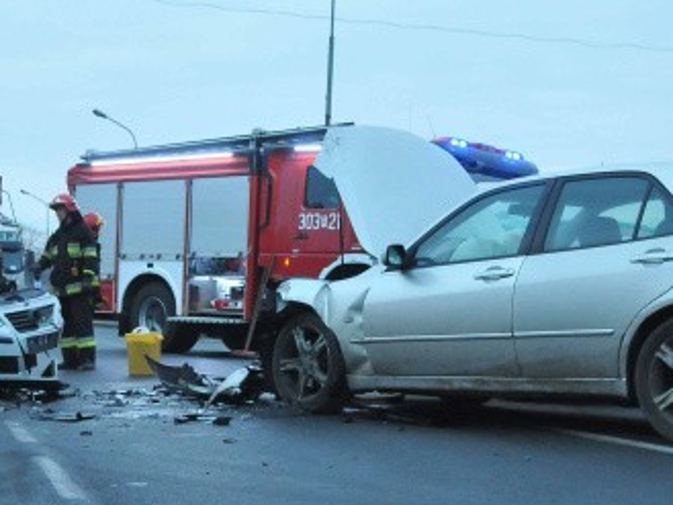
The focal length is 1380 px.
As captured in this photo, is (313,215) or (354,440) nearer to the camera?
(354,440)

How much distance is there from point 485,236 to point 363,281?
1079 mm

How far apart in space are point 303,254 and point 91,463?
1057cm

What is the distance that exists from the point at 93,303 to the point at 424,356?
7.21m

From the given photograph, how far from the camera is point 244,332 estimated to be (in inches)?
539

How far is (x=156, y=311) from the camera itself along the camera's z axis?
2060cm

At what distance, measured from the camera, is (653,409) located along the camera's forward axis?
791 cm

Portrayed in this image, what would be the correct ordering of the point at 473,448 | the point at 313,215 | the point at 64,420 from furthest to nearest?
the point at 313,215 > the point at 64,420 > the point at 473,448

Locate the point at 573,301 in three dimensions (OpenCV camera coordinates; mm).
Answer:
(1406, 296, 8271)

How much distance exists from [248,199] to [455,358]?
33.1ft

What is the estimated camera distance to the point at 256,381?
10769 millimetres

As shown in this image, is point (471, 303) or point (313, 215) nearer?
point (471, 303)

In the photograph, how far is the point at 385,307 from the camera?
9.49 m

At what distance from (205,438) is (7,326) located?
10.4ft

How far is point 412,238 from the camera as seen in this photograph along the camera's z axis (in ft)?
38.5

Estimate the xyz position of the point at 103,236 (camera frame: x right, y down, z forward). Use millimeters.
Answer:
(-3635, -256, 21331)

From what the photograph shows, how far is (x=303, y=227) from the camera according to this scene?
1807 centimetres

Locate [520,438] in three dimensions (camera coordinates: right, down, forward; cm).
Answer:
(115, 117, 864)

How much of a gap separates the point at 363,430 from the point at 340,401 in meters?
0.90

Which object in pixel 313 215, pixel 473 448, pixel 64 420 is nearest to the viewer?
pixel 473 448

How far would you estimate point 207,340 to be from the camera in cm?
2144

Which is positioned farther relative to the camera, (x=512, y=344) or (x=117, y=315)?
(x=117, y=315)

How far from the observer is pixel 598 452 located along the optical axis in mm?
7869
